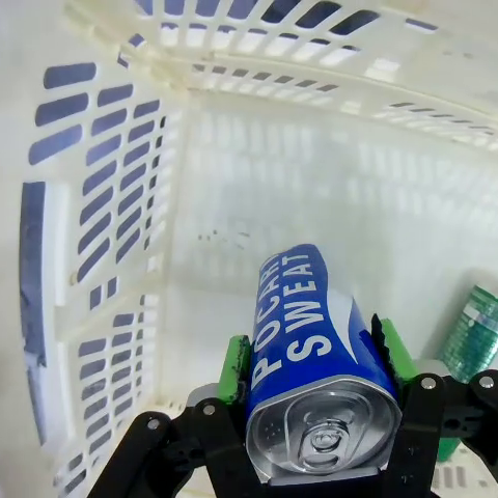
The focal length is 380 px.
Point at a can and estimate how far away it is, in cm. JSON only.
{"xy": [323, 407], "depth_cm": 10.3}
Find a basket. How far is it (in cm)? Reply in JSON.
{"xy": [151, 144], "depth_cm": 19.5}
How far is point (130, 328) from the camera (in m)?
0.21
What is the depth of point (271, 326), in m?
0.14
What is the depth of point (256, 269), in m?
0.26
